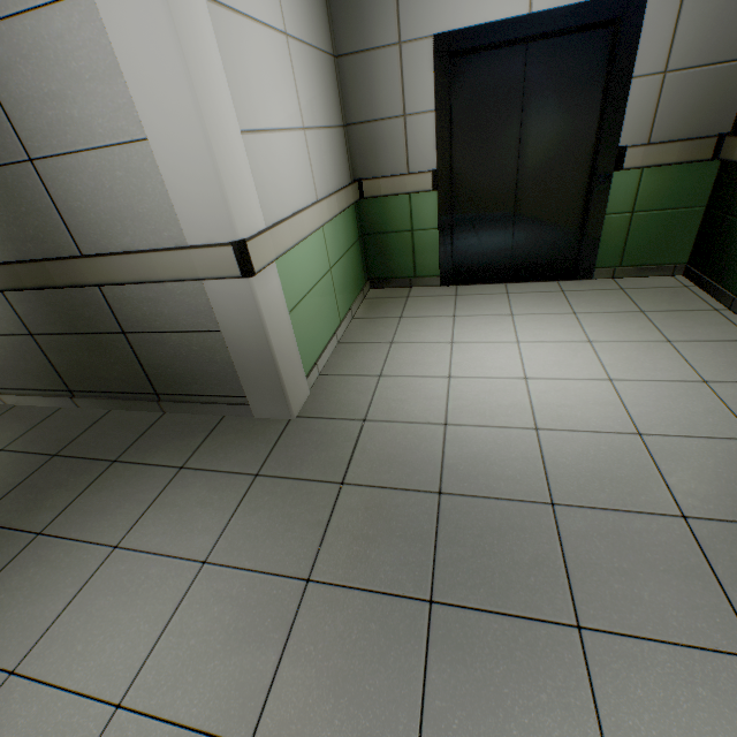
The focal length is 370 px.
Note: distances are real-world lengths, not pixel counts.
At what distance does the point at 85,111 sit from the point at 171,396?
65.5 inches

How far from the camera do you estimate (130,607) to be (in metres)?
1.52

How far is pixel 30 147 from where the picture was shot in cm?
182

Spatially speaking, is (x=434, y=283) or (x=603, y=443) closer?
(x=603, y=443)

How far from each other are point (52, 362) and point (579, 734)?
3520mm

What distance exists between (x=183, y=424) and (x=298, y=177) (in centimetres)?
186

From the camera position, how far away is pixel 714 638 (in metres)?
1.19

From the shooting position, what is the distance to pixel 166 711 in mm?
1215

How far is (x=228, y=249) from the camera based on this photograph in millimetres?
1830

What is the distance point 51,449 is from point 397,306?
300cm

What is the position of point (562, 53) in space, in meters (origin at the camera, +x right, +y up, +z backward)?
(1.56, 2.53, -2.96)

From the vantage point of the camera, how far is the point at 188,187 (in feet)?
5.65

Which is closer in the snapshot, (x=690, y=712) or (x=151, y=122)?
(x=690, y=712)

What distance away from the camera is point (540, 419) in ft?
6.98

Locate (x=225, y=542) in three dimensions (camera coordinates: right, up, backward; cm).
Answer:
(-67, -81, -172)

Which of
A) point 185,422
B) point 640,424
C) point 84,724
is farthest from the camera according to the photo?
point 185,422

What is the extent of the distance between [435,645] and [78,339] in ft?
9.08

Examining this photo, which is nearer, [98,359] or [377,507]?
[377,507]

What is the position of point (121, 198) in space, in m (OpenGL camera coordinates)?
(-1.25, 0.86, -1.86)

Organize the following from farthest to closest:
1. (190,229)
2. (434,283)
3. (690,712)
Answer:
(434,283)
(190,229)
(690,712)

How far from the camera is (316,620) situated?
1.39 metres

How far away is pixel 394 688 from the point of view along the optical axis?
119cm

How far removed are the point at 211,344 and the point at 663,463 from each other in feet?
8.22
